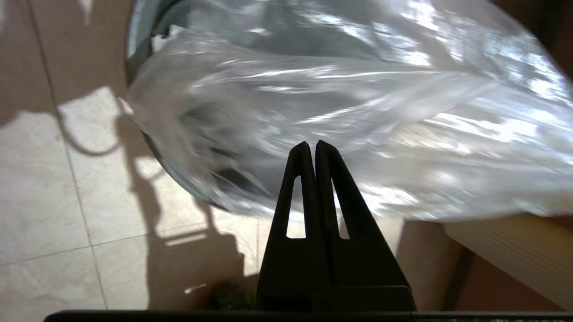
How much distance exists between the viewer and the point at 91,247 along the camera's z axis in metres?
0.502

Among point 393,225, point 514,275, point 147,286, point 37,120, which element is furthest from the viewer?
point 393,225

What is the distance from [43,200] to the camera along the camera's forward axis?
0.446 meters

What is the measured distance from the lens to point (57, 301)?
0.509 m

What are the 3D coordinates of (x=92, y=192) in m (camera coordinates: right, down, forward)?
(-0.307, 0.046, 0.472)

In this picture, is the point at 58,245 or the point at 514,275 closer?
the point at 58,245

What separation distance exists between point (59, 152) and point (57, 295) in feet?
0.871

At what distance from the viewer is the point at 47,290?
0.496 meters

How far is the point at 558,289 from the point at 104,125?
0.891 m

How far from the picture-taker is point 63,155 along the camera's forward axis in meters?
0.438

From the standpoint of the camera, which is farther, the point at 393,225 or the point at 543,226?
the point at 393,225

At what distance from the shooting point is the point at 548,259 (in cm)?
59.0

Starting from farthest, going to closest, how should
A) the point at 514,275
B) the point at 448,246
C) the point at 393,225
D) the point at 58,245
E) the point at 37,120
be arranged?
the point at 448,246
the point at 393,225
the point at 514,275
the point at 58,245
the point at 37,120

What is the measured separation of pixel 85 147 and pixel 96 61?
0.132 meters

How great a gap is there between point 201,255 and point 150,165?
223 mm

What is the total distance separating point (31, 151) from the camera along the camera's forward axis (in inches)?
16.54

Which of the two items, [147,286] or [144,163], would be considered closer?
[144,163]

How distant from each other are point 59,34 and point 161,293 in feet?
1.603

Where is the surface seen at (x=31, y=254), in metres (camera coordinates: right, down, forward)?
(-0.400, 0.146, 0.466)

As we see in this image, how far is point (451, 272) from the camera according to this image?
114.4 cm

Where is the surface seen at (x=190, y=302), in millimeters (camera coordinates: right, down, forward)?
(-198, 304, 633)

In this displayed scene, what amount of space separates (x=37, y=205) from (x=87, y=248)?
10.8 centimetres

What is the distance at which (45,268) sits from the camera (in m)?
0.482
